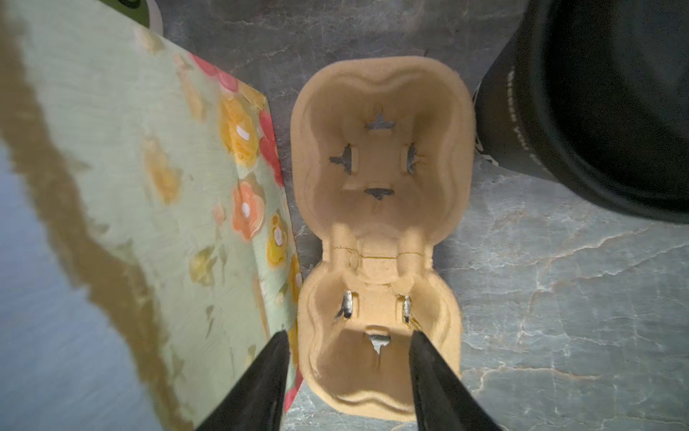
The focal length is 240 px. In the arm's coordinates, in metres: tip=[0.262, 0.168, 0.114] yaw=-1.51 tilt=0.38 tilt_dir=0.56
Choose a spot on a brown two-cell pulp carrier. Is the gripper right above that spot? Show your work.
Brown two-cell pulp carrier: at (379, 239)
Spot straight below the gripper: (363, 277)
Error right in the image ≈ 0.010 m
Error up in the image ≈ 0.024 m
Image right, in the arm's axes = (cos(yaw), sin(yaw)) = (cos(-1.51), sin(-1.51)) = (0.061, -0.998)
Image up, in the arm's axes = (-sin(yaw), cos(yaw)) = (0.998, 0.061)
Move = error right × image right + error up × image up = 0.010 × (0.061, -0.998) + 0.024 × (0.998, 0.061) = (0.025, -0.009) m
Target = tip + move = (0.262, 0.168) + (0.025, -0.009) = (0.287, 0.159) m
Length of the move = √(0.025² + (-0.009)²) = 0.027 m
Lined up (within 0.02 m)? 0.027 ≥ 0.02, so no
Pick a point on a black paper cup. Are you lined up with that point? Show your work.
Black paper cup: at (596, 111)
Spot straight below the gripper: (363, 277)
Error right in the image ≈ 0.067 m
Error up in the image ≈ 0.076 m
Image right, in the arm's axes = (cos(yaw), sin(yaw)) = (cos(-1.51), sin(-1.51)) = (0.061, -0.998)
Image up, in the arm's axes = (-sin(yaw), cos(yaw)) = (0.998, 0.061)
Move = error right × image right + error up × image up = 0.067 × (0.061, -0.998) + 0.076 × (0.998, 0.061) = (0.080, -0.062) m
Target = tip + move = (0.262, 0.168) + (0.080, -0.062) = (0.342, 0.106) m
Length of the move = √(0.080² + (-0.062)²) = 0.101 m
Lined up (within 0.02 m)? 0.101 ≥ 0.02, so no
